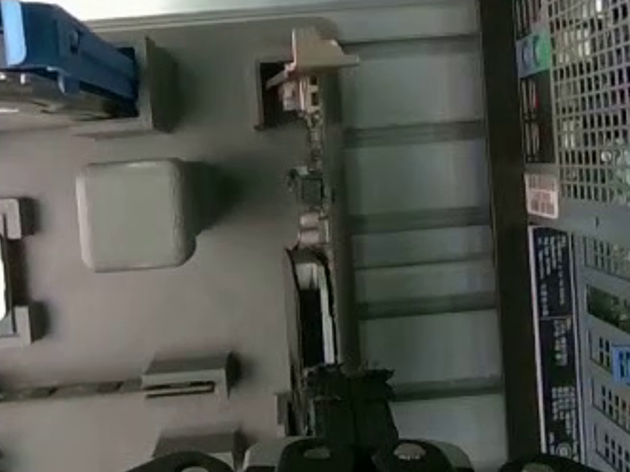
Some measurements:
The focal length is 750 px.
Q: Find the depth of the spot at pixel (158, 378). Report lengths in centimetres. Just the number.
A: 32.1
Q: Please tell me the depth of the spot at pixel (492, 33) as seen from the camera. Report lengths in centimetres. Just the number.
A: 32.1
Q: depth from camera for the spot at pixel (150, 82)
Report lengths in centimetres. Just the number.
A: 29.6
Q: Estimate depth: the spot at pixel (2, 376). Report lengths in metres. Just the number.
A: 0.342
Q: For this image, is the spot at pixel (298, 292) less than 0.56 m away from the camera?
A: yes
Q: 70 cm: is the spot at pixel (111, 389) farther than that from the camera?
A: no
